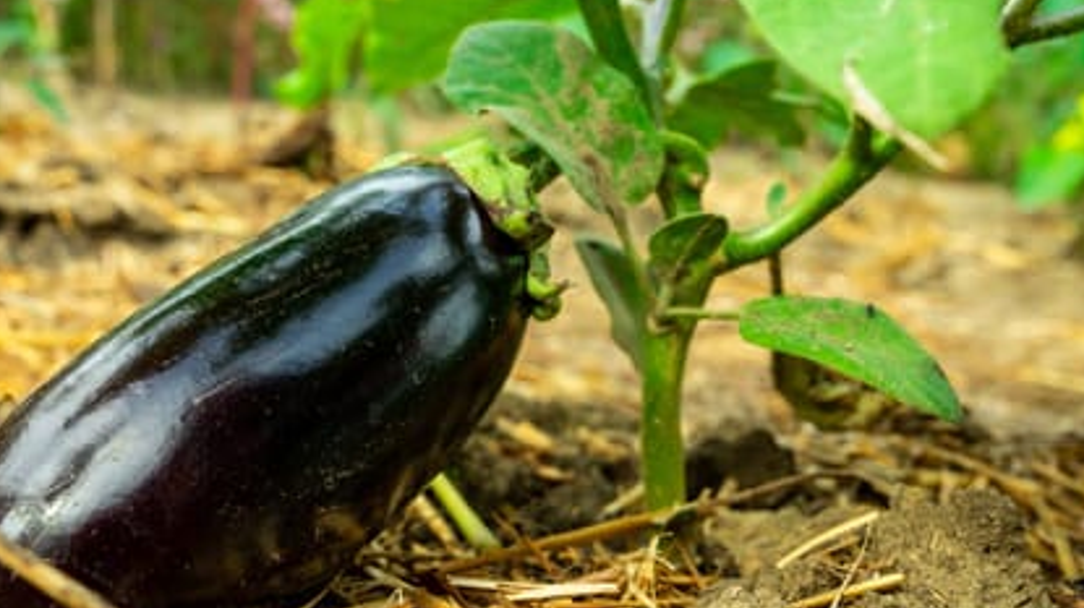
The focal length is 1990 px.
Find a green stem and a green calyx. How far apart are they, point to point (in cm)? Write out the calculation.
Green stem: at (667, 400), depth: about 55.7 cm
Green calyx: at (510, 215), depth: about 51.9 cm
Difference in the image plane: about 6.7 cm
Depth difference = 55.7 - 51.9 = 3.8 cm
Distance = sqrt(difference in the image plane^2 + depth difference^2) = sqrt(6.7^2 + 3.8^2) = 7.7 cm
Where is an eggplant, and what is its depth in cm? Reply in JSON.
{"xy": [236, 431], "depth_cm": 47.6}
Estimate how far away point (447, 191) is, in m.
0.516
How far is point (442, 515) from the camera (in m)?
0.600
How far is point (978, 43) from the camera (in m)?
0.386
